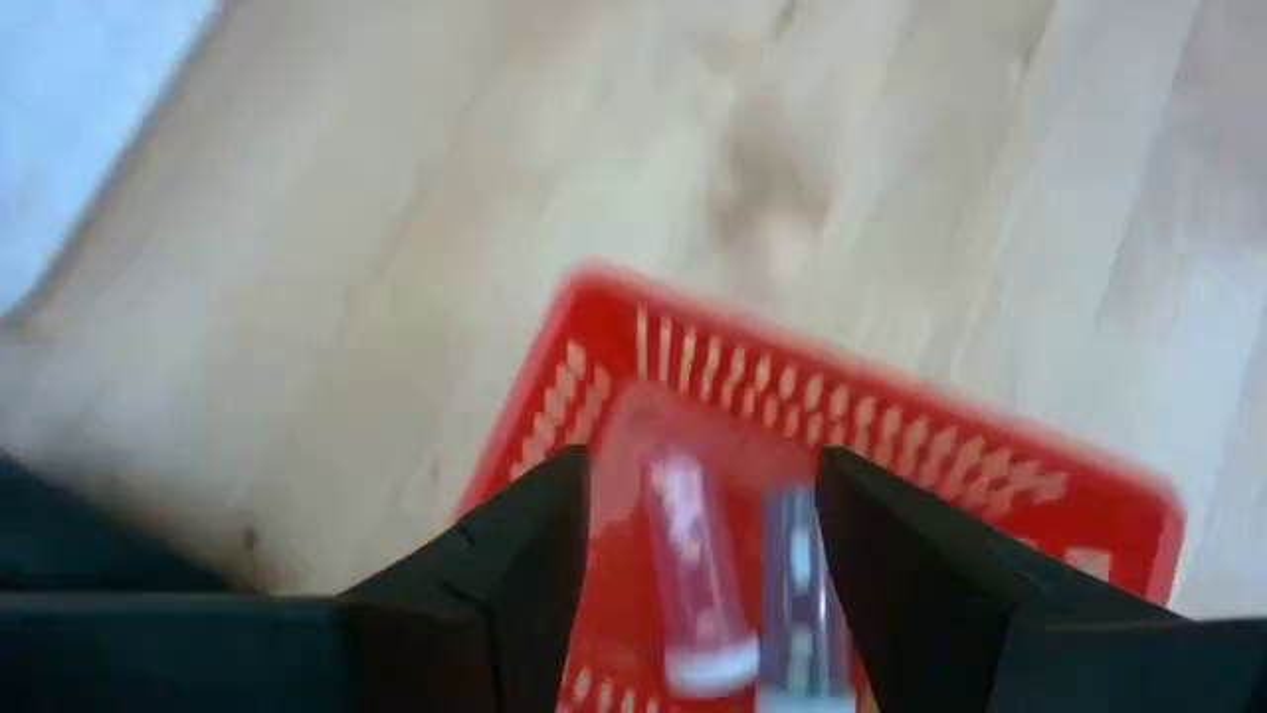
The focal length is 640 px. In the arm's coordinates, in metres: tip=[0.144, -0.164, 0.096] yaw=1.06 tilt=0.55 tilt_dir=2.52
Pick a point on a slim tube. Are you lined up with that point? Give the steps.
Slim tube: pixel (792, 565)
Going straight down, the gripper lands at: (649, 481)
Offset right in the image ≈ 0.042 m
Offset up in the image ≈ -0.024 m
Image right, in the arm's axes = (cos(yaw), sin(yaw)) = (cos(1.06), sin(1.06)) = (0.489, 0.872)
Image up, in the arm's axes = (-sin(yaw), cos(yaw)) = (-0.872, 0.489)
Move = offset right × image right + offset up × image up = 0.042 × (0.489, 0.872) + (-0.024) × (-0.872, 0.489) = (0.041, 0.025) m
Target = tip + move = (0.144, -0.164) + (0.041, 0.025) = (0.185, -0.139) m
Length of the move = √(0.041² + 0.025²) = 0.048 m
Lined up (within 0.02 m)? 0.048 ≥ 0.02, so no
